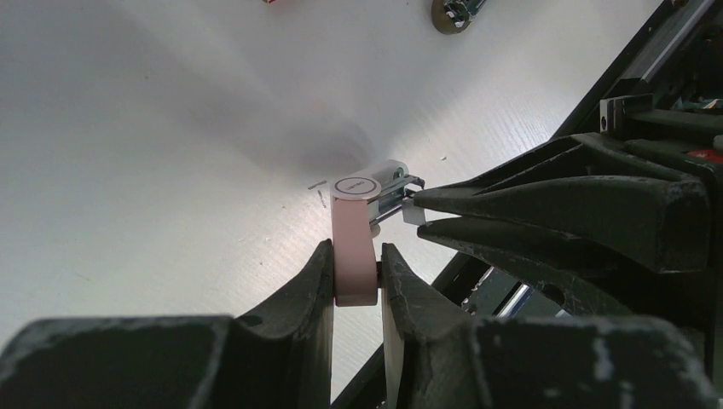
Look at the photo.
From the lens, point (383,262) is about 11.9 cm away.
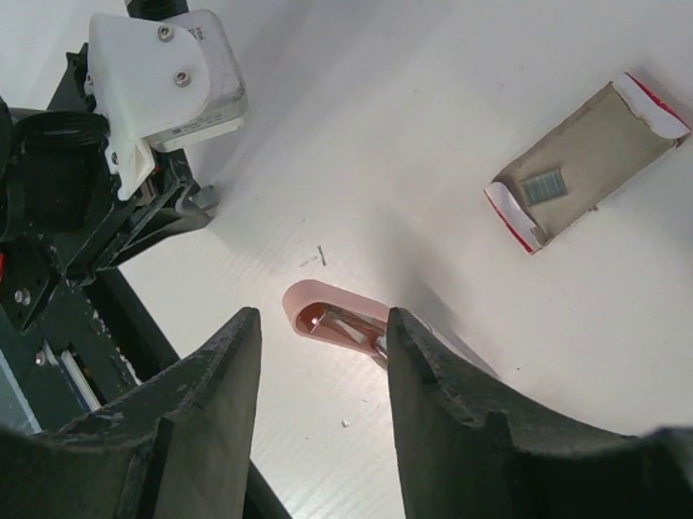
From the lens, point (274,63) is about 32.7 cm away.
